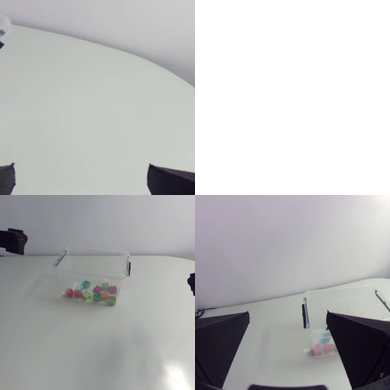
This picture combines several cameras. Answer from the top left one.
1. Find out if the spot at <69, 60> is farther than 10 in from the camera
yes
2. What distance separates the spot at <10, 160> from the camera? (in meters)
0.343 m
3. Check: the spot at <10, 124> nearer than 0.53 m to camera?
yes
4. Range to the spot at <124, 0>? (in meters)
0.609 m
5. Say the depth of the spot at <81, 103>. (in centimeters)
48.6 cm
